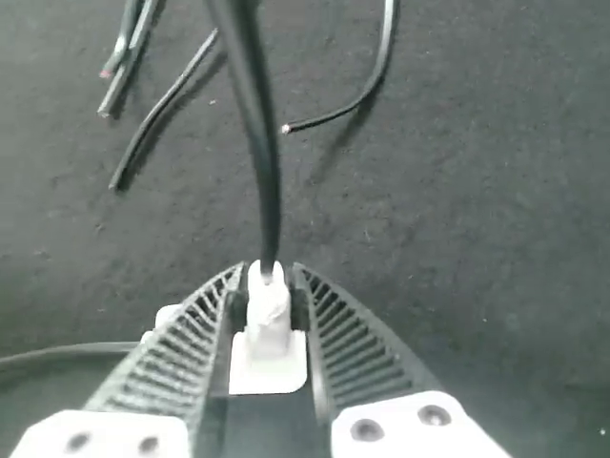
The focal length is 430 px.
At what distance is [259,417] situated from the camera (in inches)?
5.76

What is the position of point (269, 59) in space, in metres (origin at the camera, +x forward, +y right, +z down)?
(0.193, -0.013, -0.072)

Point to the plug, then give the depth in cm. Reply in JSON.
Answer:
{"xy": [267, 337], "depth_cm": 12.3}

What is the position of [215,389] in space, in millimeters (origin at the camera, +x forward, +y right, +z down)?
(90, -17, 35)

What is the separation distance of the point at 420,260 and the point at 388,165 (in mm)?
39

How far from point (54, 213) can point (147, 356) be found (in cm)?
12.1

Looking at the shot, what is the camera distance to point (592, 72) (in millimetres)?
167

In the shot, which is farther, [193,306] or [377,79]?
[377,79]

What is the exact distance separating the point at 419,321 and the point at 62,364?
0.132 meters

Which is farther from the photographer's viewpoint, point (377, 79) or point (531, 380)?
point (377, 79)

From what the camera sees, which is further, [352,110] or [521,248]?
[352,110]

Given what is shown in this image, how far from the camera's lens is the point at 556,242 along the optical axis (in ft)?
0.490

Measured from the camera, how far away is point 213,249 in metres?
0.168

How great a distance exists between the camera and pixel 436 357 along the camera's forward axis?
0.144 meters

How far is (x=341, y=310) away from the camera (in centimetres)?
10.8

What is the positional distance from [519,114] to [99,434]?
0.169 m

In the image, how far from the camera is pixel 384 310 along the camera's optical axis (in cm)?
15.1

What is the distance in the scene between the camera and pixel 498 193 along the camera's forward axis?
0.158 m
